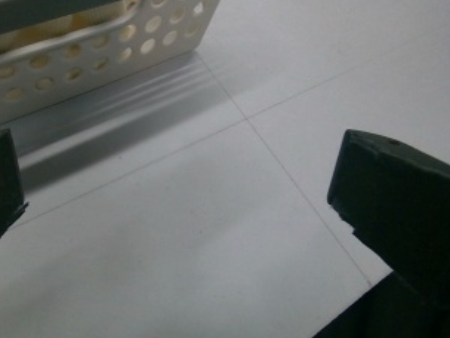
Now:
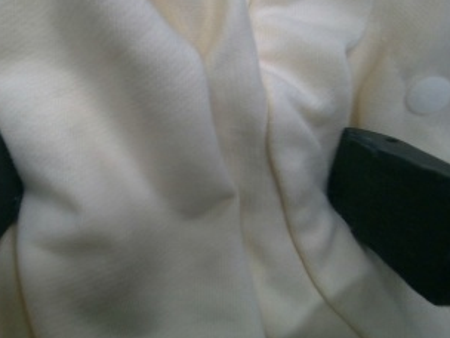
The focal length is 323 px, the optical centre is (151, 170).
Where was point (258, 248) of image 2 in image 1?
out of view
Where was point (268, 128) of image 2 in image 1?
out of view
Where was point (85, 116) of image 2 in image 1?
out of view
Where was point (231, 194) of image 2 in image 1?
out of view
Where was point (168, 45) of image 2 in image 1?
out of view
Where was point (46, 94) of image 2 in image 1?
out of view
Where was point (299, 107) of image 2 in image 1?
out of view
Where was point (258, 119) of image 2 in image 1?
out of view
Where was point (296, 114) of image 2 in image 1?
out of view
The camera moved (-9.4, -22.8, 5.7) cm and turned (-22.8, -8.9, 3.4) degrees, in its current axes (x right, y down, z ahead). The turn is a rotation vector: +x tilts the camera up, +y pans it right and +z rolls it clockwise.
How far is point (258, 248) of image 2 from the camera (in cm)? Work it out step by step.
Match in image 1: out of view, so can't triangulate
Depth by eye ≈ 7.4 cm
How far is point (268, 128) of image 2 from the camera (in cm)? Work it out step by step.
Match in image 1: out of view, so can't triangulate
Depth by eye ≈ 7.1 cm
